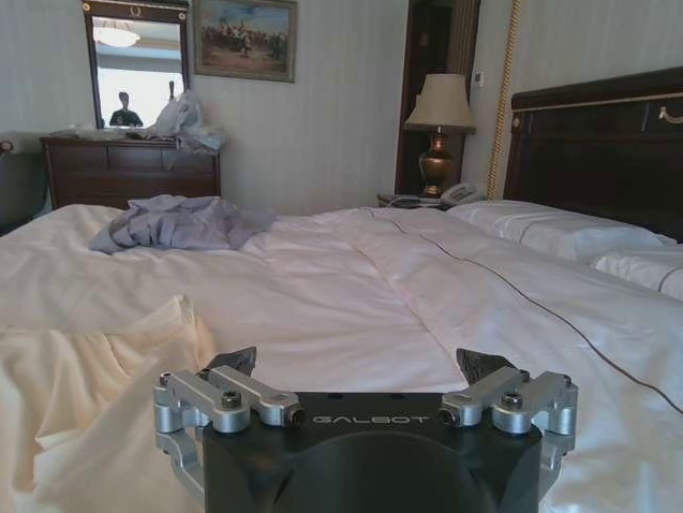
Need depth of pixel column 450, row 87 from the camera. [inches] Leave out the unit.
94.9
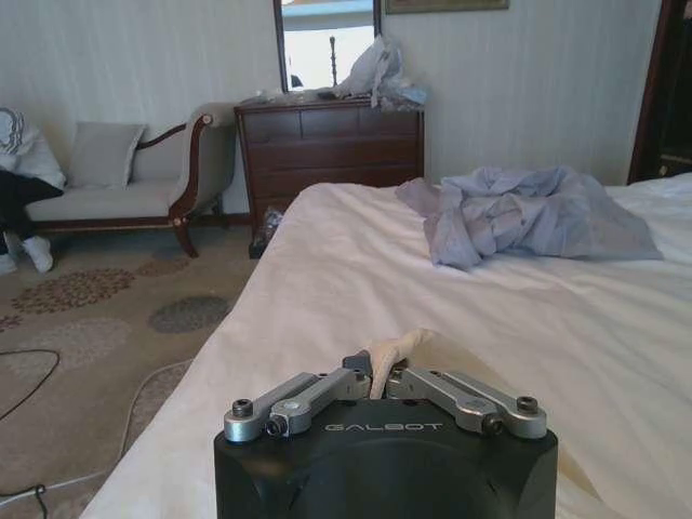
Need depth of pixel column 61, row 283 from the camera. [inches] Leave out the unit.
94.4
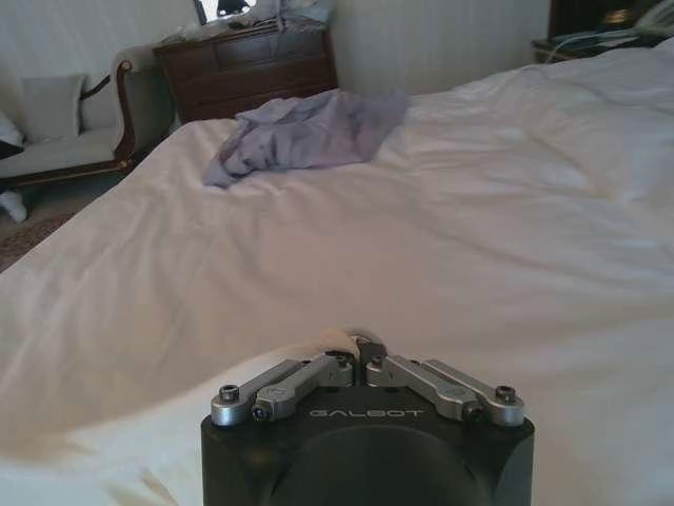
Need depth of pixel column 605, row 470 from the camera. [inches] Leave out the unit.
11.5
